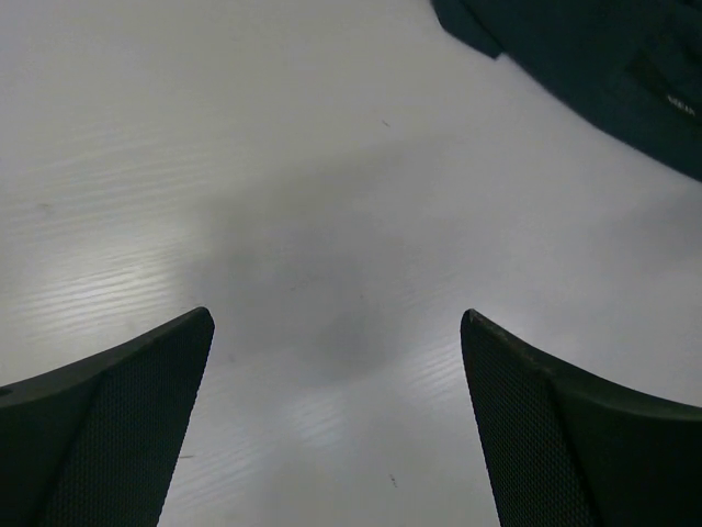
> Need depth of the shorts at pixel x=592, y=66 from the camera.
Roughly 33.1 cm.
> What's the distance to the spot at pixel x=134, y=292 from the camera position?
Roughly 26.0 cm.
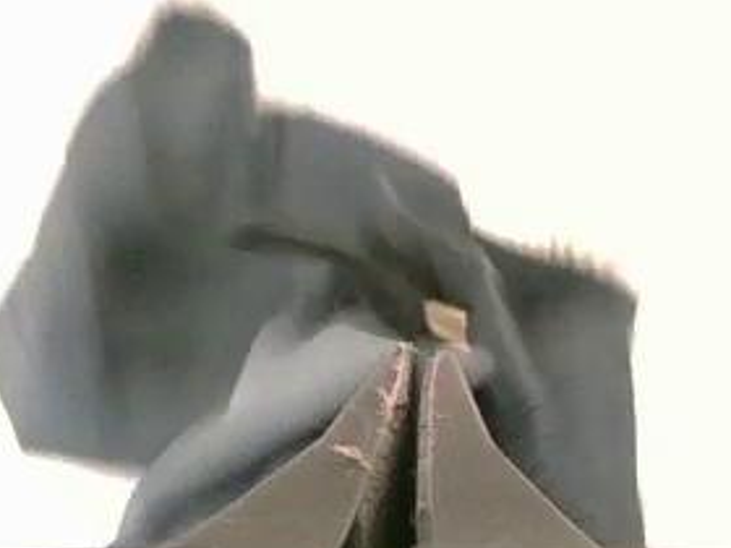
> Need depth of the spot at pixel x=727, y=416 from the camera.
Roughly 44.4 cm.
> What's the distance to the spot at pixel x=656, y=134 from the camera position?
Roughly 49.3 cm.
